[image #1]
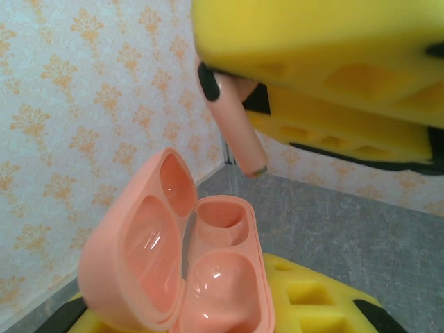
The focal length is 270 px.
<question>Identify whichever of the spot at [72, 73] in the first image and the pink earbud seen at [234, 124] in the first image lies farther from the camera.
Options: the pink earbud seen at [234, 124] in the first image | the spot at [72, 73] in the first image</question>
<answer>the spot at [72, 73] in the first image</answer>
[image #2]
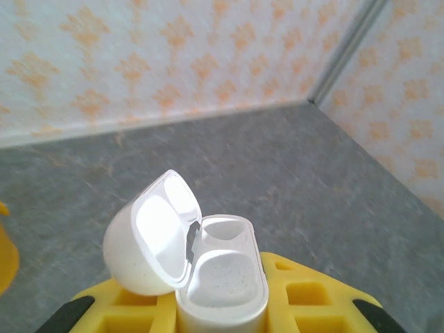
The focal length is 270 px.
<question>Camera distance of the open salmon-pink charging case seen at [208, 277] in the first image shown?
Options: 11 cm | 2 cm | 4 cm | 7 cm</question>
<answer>7 cm</answer>
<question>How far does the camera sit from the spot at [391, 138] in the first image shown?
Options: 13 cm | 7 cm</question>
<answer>7 cm</answer>
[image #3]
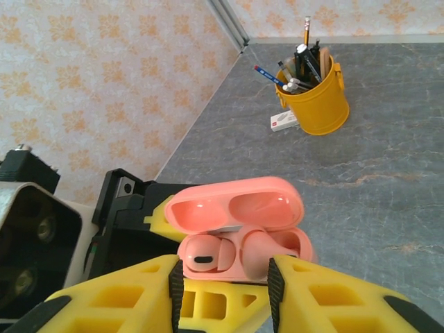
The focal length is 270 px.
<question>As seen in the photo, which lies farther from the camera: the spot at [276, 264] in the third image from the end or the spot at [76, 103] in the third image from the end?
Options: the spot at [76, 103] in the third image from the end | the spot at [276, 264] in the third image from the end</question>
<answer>the spot at [76, 103] in the third image from the end</answer>
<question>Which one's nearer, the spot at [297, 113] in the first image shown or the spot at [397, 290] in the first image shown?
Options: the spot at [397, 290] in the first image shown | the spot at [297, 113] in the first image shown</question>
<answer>the spot at [297, 113] in the first image shown</answer>
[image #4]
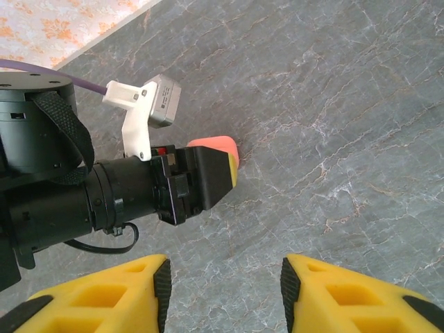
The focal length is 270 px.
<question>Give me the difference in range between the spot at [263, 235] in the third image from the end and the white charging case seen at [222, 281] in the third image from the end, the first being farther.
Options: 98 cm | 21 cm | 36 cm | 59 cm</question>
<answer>36 cm</answer>
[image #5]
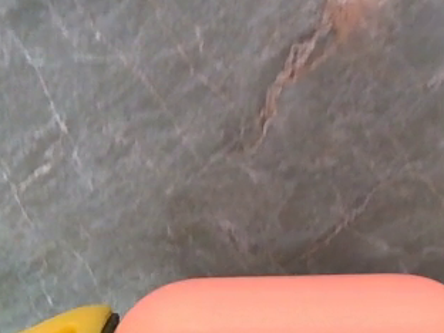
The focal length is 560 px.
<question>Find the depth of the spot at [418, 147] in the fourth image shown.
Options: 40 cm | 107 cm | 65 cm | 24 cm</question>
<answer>24 cm</answer>
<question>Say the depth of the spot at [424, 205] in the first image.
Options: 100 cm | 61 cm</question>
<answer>61 cm</answer>
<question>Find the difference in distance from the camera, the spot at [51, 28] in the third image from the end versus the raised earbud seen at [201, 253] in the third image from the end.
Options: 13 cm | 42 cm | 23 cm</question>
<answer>42 cm</answer>
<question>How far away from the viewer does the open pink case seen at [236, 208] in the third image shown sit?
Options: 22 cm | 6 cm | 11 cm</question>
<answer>11 cm</answer>
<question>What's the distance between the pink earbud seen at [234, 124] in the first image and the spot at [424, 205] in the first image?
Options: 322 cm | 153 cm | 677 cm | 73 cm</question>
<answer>73 cm</answer>
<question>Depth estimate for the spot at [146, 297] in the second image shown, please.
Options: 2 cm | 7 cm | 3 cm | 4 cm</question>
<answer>7 cm</answer>
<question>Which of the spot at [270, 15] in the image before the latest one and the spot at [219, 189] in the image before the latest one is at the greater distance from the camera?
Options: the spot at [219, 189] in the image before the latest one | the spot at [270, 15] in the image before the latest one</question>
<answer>the spot at [270, 15] in the image before the latest one</answer>
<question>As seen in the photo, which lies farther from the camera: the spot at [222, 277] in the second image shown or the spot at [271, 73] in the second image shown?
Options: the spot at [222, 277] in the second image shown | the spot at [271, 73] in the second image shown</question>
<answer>the spot at [271, 73] in the second image shown</answer>
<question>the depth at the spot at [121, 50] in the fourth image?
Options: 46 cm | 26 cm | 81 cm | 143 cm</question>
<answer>46 cm</answer>
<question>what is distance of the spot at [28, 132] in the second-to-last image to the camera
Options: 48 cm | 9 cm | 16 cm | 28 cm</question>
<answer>16 cm</answer>
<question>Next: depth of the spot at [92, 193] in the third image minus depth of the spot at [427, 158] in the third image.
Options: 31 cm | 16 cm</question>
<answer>31 cm</answer>
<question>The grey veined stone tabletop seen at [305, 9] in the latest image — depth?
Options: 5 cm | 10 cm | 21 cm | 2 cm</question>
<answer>10 cm</answer>
